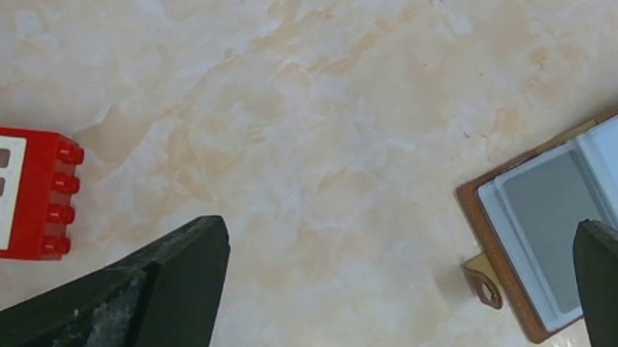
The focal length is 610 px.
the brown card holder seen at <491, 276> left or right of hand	right
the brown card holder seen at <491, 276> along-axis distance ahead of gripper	0.097m
